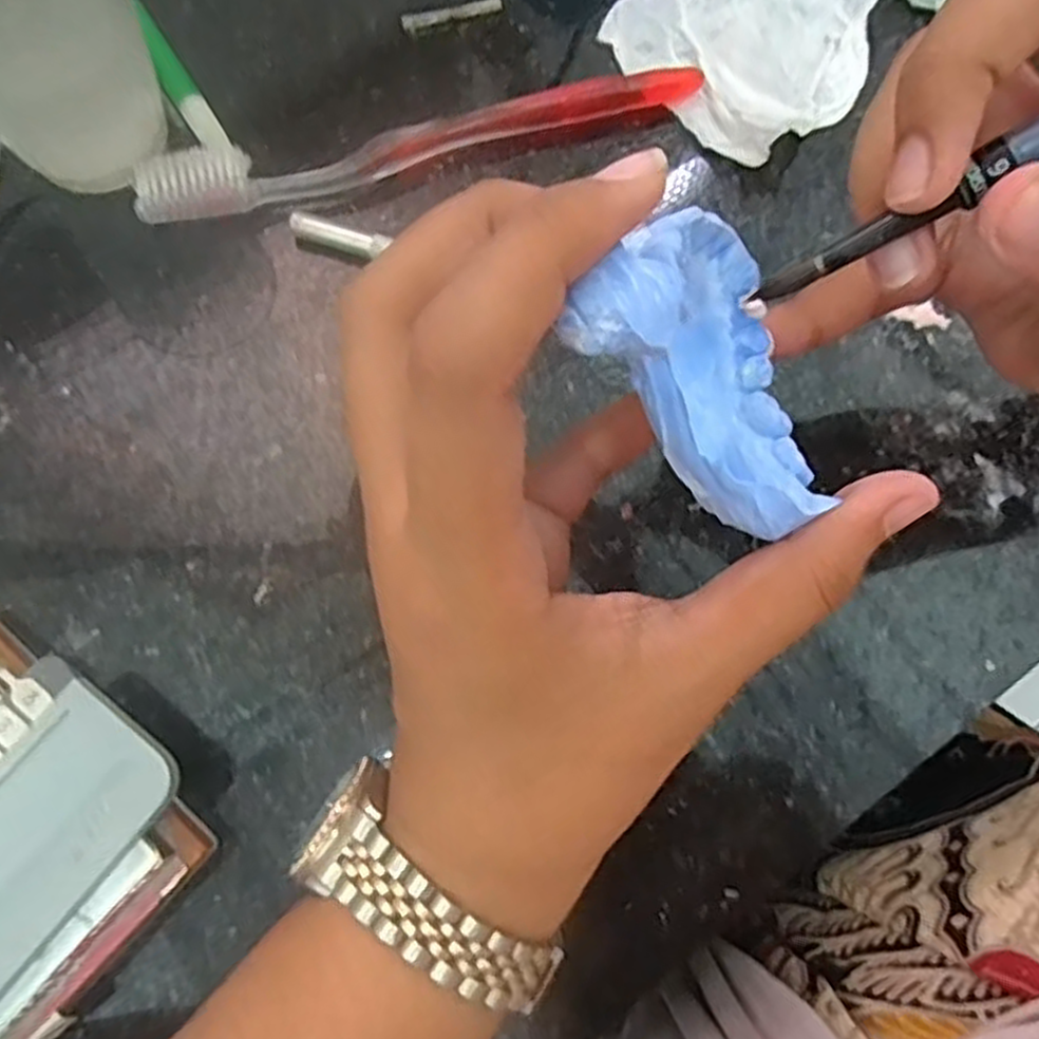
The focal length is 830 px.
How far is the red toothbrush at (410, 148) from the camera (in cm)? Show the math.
Edges: (135, 193), (698, 92)
True size parallel to the image plane ~ 19.0 cm
Size in pixels = sqrt((698 - 135)**2 + (193 - 92)**2) = 572 px
Distance = focal length * true size / size in pixels = 830 * 19.0 / 572 = 27.6 cm
